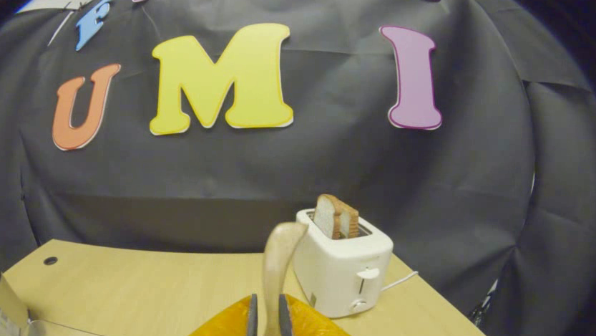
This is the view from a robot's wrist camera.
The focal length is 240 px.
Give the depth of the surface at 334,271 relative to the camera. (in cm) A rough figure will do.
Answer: 31
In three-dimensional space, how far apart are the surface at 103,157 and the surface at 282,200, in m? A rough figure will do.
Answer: 0.52
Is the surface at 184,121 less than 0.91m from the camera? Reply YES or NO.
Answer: YES
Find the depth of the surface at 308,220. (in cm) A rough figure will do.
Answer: 44
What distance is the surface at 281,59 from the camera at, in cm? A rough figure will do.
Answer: 49
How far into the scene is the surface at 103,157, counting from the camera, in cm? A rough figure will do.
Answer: 50
